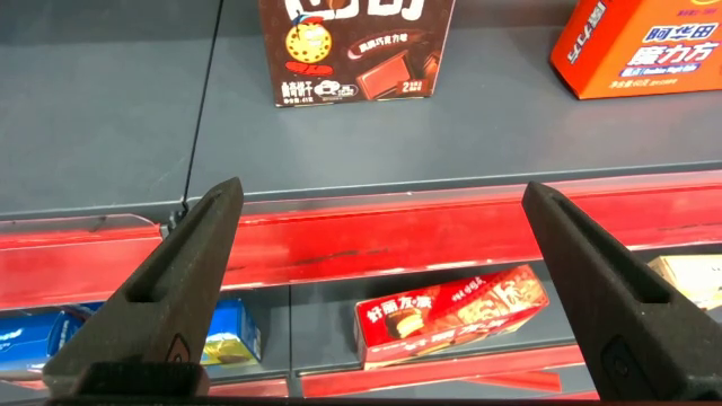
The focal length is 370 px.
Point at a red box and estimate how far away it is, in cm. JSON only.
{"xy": [452, 316], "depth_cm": 45.3}
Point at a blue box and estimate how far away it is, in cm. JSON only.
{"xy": [226, 332], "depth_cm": 42.6}
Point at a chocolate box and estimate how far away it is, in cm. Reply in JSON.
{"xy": [360, 51], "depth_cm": 18.4}
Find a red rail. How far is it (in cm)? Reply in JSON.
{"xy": [394, 236], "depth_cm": 18.6}
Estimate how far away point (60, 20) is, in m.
0.25
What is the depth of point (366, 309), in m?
0.46
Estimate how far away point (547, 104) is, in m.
0.22
